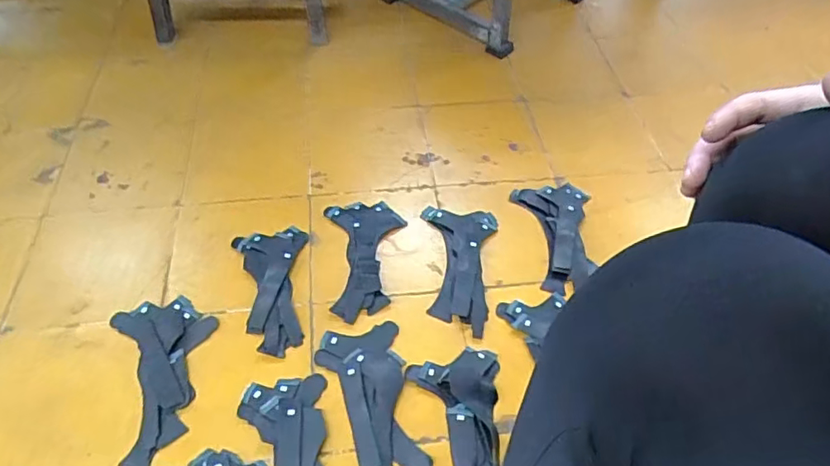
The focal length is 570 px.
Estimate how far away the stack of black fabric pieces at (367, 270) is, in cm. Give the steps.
Opposite edges: (352, 204), (352, 323)
Real size ≈ 17.4 cm
Size in pixels = 323 − 204 = 119 px
Depth = focal length × real size ÷ size in pixels = 570 × 17.4 ÷ 119 = 83.3 cm
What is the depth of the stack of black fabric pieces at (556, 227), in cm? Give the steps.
Opposite edges: (538, 188), (575, 290)
Real size ≈ 16.3 cm
Size in pixels = √((575 − 538)² + (290 − 188)²) = 109 px
Depth = focal length × real size ÷ size in pixels = 570 × 16.3 ÷ 109 = 85.2 cm
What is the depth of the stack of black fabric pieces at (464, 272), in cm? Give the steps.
Opposite edges: (485, 211), (473, 336)
Real size ≈ 18.0 cm
Size in pixels = √((485 − 473)² + (336 − 211)²) = 126 px
Depth = focal length × real size ÷ size in pixels = 570 × 18.0 ÷ 126 = 81.4 cm
